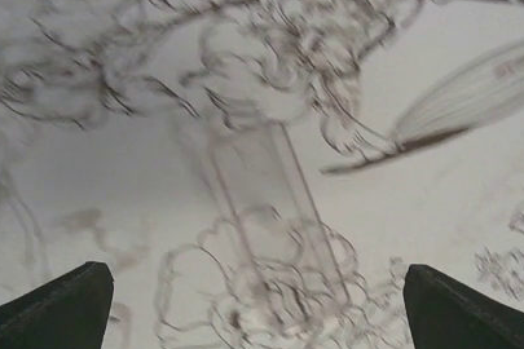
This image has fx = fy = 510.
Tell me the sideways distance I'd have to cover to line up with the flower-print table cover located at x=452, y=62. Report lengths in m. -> Best guess: 0.113 metres right.
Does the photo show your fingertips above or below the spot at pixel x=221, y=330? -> In the photo, the fingertips are above the spot at pixel x=221, y=330.
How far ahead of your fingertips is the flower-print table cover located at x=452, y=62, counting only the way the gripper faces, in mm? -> 164 millimetres.
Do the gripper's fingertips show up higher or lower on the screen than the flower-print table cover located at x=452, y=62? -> The gripper's fingertips are lower in the photo.
